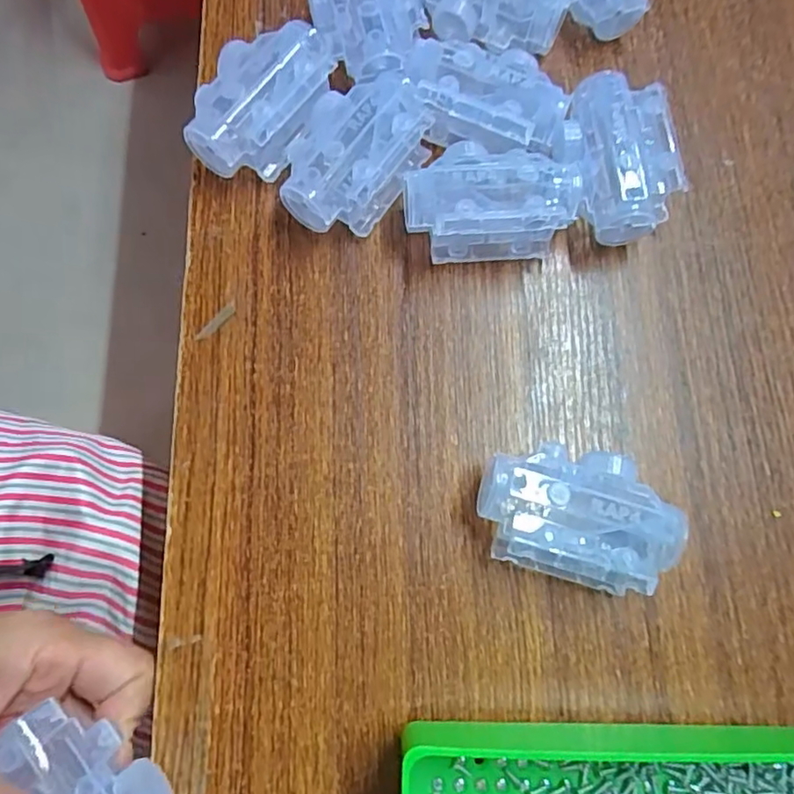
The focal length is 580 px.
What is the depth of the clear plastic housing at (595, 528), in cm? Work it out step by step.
Opposite edges: (480, 483), (685, 546)
Real size ≈ 7.8 cm
Apparent size = √((685 - 480)² + (546 - 483)²) = 214 px
Depth = focal length · real size / apparent size = 580 · 7.8 / 214 = 21.1 cm
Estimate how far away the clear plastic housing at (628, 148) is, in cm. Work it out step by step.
Opposite edges: (610, 71), (635, 241)
Real size ≈ 7.3 cm
Apparent size = √((635 - 610)² + (241 - 71)²) = 172 px
Depth = focal length · real size / apparent size = 580 · 7.3 / 172 = 24.6 cm
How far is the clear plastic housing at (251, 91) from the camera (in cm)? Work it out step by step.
Opposite edges: (299, 20), (216, 175)
Real size ≈ 7.4 cm
Apparent size = √((299 - 216)² + (175 - 20)²) = 176 px
Depth = focal length · real size / apparent size = 580 · 7.4 / 176 = 24.4 cm
